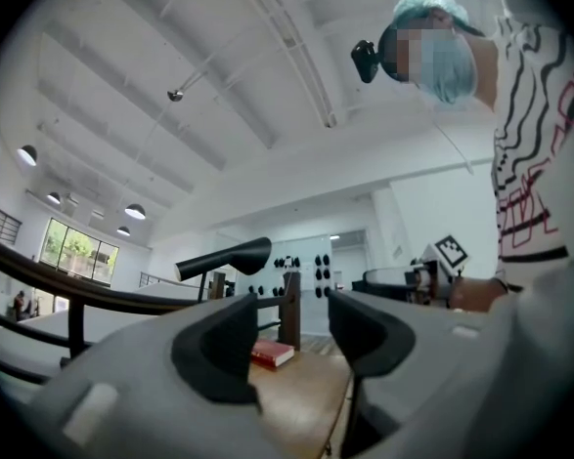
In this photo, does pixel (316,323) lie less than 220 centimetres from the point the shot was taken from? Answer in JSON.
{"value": false}
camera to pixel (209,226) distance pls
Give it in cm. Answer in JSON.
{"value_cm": 307}
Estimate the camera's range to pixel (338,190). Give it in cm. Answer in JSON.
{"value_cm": 184}
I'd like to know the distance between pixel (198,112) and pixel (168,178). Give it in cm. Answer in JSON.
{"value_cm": 246}
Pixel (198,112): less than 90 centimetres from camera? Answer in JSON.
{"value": false}
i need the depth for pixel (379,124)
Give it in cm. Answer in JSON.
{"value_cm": 181}
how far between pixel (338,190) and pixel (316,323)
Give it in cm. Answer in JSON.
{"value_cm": 334}
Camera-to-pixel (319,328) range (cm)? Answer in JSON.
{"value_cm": 335}
